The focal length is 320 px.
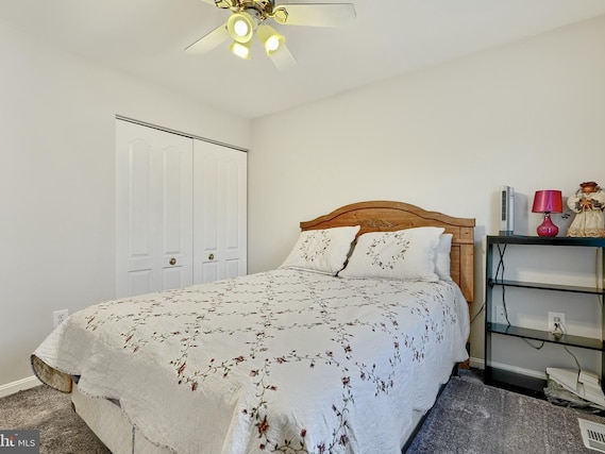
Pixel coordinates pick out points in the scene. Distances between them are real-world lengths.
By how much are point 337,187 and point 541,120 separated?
170 centimetres

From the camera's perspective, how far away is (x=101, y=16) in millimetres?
2042

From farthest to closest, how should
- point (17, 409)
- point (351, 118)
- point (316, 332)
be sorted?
point (351, 118) → point (17, 409) → point (316, 332)

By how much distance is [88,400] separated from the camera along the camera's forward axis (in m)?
1.55

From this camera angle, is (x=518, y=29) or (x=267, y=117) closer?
(x=518, y=29)

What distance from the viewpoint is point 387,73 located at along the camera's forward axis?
2.78 m

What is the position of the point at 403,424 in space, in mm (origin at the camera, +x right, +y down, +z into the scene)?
(396, 773, 1235)

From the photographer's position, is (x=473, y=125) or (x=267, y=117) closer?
(x=473, y=125)

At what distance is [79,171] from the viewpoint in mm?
2481

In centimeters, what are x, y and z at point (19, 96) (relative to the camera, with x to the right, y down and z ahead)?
(-193, -89, 219)

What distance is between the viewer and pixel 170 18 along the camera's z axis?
2.05 m

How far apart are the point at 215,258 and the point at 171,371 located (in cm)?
255

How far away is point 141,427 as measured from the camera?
1070 millimetres

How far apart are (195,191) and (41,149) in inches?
50.8

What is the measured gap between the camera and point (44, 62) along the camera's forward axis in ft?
7.57

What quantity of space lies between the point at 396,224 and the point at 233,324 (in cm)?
187

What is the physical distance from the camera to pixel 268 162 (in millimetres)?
3781

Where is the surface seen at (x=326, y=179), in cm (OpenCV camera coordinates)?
(26, -50, 330)

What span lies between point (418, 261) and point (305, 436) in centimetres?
171

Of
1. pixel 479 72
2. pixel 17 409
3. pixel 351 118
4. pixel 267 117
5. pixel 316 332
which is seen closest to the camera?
pixel 316 332

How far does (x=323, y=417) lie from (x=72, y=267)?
243cm

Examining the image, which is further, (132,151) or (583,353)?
(132,151)

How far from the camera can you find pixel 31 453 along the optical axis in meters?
1.47
